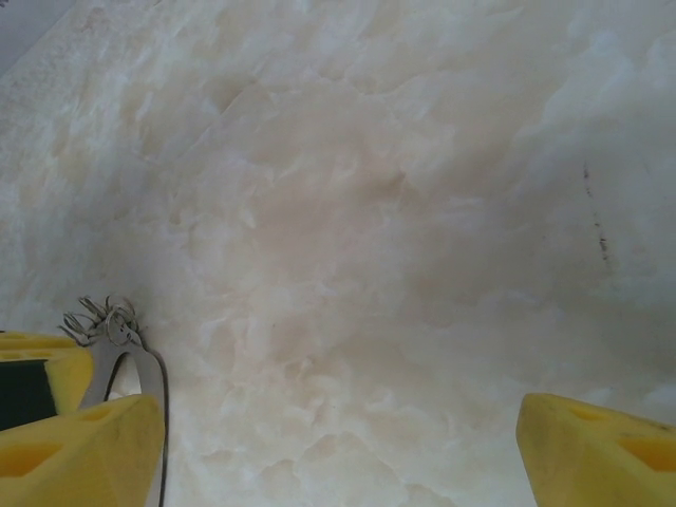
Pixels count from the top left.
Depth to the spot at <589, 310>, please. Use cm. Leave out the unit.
12.5

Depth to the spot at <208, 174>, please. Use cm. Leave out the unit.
25.5

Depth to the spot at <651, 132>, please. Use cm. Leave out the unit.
12.6

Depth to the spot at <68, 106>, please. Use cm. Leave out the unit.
42.6

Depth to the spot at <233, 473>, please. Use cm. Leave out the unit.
19.0

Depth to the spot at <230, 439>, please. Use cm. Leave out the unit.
19.5

